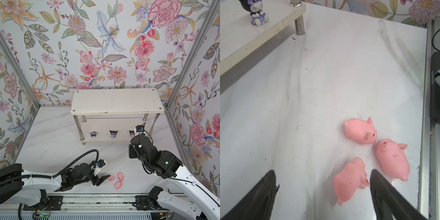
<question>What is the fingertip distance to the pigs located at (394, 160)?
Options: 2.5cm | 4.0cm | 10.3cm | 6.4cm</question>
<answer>10.3cm</answer>
